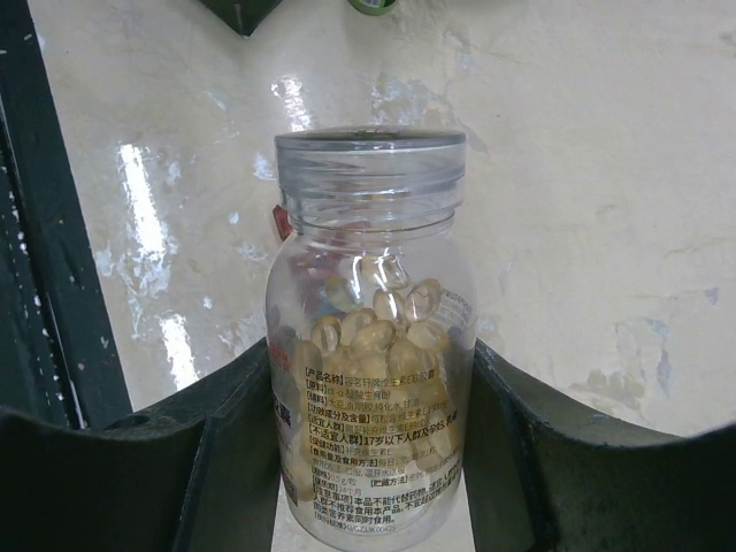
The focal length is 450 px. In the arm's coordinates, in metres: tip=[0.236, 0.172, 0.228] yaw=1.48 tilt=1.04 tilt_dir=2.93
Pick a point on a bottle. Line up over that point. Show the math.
Bottle: pixel (372, 309)
Where the gripper would land: (372, 337)
Error right in the image ~ -0.009 m
Error up in the image ~ 0.004 m
Image right, in the arm's axes = (cos(yaw), sin(yaw)) = (cos(1.48), sin(1.48)) = (0.091, 0.996)
Image up, in the arm's axes = (-sin(yaw), cos(yaw)) = (-0.996, 0.091)
Move = error right * image right + error up * image up = -0.009 * (0.091, 0.996) + 0.004 * (-0.996, 0.091) = (-0.005, -0.009) m
Goal = tip + move = (0.236, 0.172) + (-0.005, -0.009) = (0.231, 0.163) m
Distance to move = sqrt((-0.005)**2 + (-0.009)**2) = 0.010 m
Lined up already (within 0.02 m)? 0.010 < 0.02, so yes
